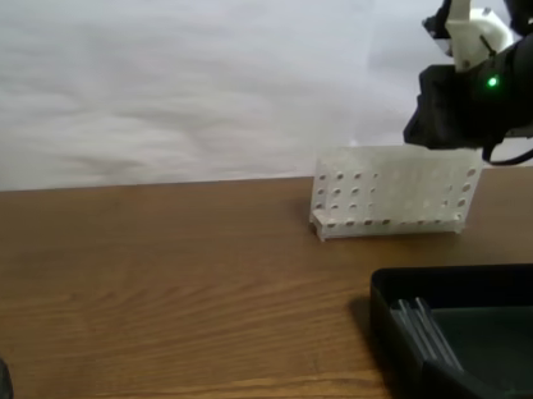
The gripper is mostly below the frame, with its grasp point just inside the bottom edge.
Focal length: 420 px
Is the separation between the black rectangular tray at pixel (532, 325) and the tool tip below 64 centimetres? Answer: Yes.
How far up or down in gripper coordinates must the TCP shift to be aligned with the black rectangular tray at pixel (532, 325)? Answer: Down by 15.8 centimetres.
